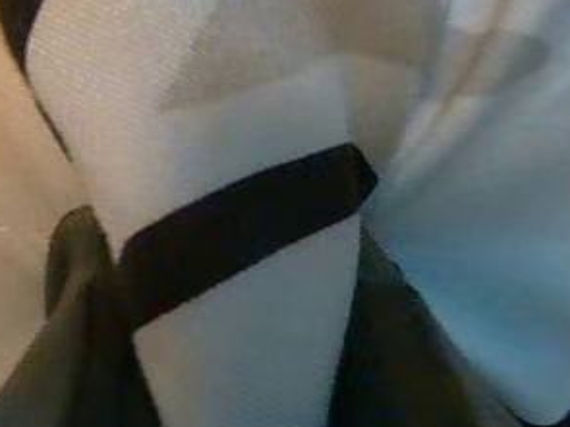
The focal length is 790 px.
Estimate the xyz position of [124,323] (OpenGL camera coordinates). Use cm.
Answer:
(-1.3, -0.9, -6.2)

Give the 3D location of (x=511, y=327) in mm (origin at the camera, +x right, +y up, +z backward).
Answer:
(27, -14, -103)

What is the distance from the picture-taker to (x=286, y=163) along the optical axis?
0.061 metres

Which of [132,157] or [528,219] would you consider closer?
[132,157]

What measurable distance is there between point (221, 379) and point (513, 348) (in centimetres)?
5.6

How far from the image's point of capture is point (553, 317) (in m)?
0.104

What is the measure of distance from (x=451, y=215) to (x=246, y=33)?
0.134ft

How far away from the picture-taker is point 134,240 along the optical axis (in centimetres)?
5.9

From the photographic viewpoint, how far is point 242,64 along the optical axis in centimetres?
6.0

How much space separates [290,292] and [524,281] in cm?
4.8

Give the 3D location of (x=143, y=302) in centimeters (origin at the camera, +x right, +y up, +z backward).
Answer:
(-1.1, -0.7, -6.0)

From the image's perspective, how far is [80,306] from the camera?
63mm

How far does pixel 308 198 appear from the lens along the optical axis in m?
0.062

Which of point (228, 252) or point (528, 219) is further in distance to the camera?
point (528, 219)

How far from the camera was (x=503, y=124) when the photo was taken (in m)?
0.086

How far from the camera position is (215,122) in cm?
6.0

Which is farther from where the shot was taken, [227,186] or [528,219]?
[528,219]

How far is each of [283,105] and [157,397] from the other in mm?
24

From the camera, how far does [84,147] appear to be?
2.39 inches

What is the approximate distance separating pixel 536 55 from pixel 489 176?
14 mm

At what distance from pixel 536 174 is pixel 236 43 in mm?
45
